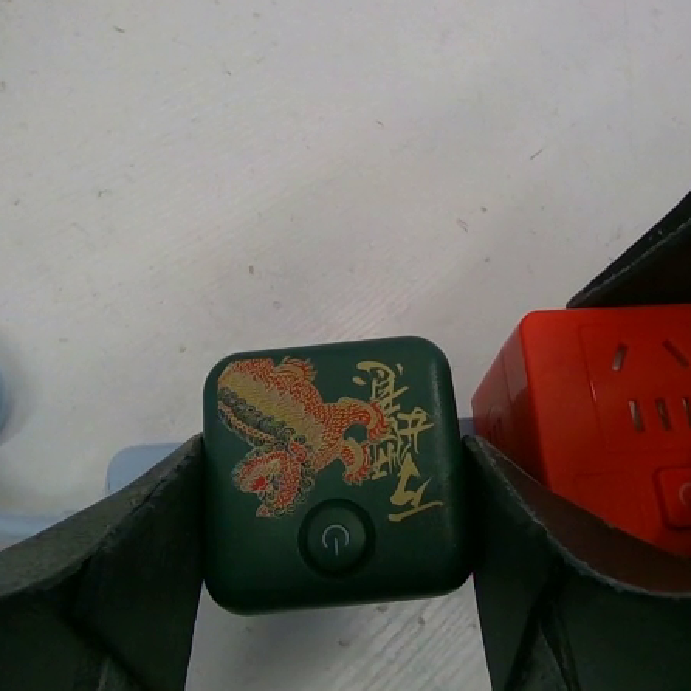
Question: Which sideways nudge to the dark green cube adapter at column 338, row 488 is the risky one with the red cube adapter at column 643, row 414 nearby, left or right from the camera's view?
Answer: right

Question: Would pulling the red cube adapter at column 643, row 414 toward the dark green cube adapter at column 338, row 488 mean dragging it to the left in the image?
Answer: yes

